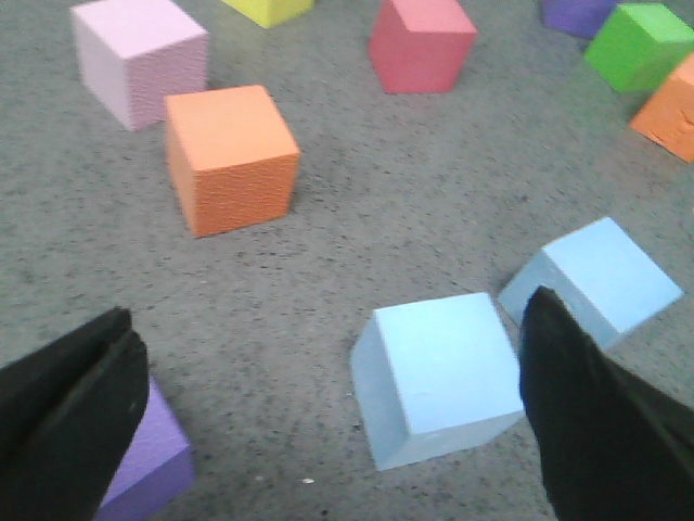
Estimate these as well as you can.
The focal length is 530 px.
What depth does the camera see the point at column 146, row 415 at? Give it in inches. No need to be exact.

8in

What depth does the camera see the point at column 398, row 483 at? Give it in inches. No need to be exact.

10in

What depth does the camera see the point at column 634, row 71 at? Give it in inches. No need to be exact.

20in

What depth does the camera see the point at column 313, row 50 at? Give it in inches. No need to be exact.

18in

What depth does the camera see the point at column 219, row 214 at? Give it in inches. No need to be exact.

12in

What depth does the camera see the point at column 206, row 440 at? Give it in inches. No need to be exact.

10in

